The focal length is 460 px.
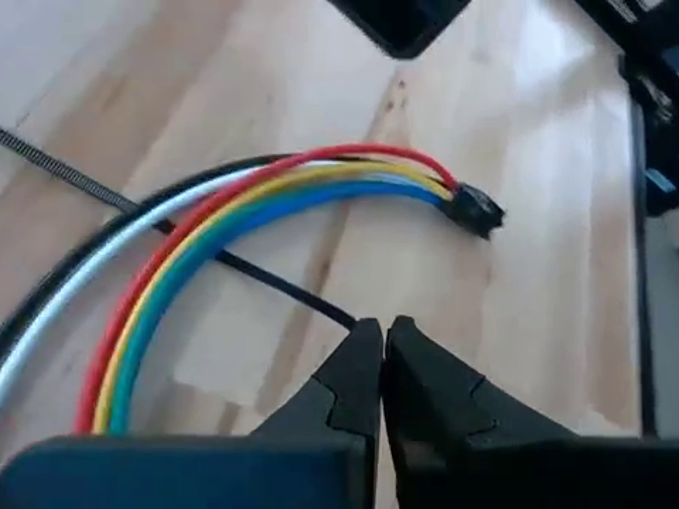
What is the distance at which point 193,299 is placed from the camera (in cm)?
16.5

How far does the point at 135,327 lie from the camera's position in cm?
14.4

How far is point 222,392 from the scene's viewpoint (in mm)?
160

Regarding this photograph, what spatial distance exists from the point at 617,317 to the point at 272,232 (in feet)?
0.816

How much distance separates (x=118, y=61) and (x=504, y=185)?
8.66 inches

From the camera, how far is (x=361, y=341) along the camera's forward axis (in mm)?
90

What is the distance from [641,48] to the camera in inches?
17.87

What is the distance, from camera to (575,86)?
0.381 m

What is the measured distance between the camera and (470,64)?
0.309 metres

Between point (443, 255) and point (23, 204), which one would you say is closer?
point (23, 204)

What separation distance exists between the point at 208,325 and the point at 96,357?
0.038m

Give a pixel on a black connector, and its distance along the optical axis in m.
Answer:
(481, 212), 0.244 m

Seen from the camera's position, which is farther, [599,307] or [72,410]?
[599,307]

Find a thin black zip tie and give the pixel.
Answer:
(51, 170)

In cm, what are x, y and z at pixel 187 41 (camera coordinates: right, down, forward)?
(-6.6, -9.2, 19.7)

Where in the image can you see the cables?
(235, 212)

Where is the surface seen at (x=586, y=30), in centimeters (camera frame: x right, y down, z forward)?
(23.2, -21.1, 43.1)

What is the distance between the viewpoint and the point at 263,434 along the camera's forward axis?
2.25 inches

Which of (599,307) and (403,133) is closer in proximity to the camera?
(403,133)

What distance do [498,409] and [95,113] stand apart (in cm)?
16.9
